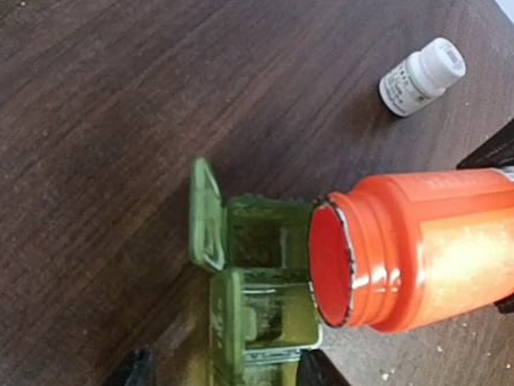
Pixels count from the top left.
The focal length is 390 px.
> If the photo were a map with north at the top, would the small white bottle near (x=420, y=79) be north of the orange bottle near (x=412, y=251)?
yes
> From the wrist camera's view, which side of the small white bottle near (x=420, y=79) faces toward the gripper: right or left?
left
